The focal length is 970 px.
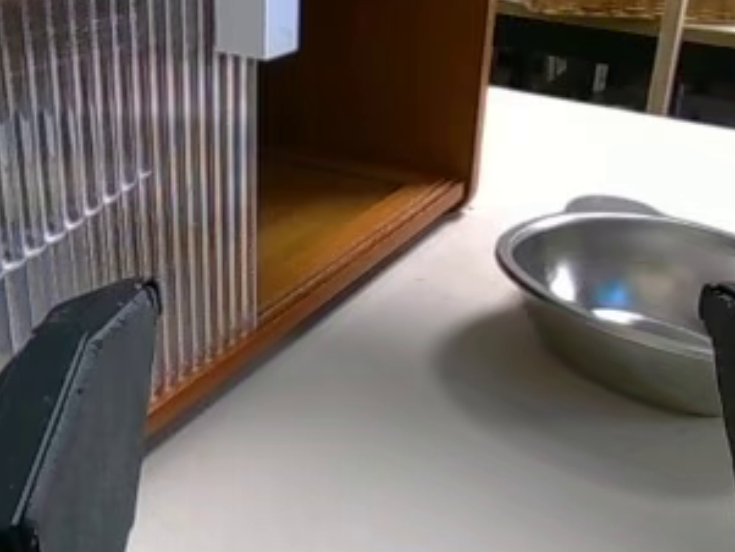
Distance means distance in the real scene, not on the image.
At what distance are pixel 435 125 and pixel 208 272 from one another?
0.214 meters

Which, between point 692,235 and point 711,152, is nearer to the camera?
point 692,235

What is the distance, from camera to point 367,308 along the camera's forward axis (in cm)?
41.3

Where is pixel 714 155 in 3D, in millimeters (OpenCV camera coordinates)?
(245, -86, 678)

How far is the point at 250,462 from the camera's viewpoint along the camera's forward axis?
1.012 feet

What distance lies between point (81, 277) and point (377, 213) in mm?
212

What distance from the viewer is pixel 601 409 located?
1.150 feet

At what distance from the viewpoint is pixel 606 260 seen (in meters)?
0.431

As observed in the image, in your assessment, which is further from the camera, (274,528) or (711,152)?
(711,152)

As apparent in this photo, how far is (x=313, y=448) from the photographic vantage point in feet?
1.043

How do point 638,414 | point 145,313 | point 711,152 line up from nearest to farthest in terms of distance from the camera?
1. point 145,313
2. point 638,414
3. point 711,152

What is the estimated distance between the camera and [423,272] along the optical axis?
0.454 m

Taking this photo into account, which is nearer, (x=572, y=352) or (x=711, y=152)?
(x=572, y=352)

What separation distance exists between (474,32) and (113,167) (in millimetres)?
255

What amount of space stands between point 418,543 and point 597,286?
0.187m

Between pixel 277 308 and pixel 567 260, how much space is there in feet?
0.432

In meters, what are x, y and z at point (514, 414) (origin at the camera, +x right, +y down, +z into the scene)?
(0.052, 0.049, 0.346)

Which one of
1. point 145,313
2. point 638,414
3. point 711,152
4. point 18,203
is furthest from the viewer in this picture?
point 711,152

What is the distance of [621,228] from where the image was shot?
0.430 m

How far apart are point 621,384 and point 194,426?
0.157m

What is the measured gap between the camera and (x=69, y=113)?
0.281m

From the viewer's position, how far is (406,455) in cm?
31.9

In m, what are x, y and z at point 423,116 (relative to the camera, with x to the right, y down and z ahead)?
(0.031, -0.088, 0.532)
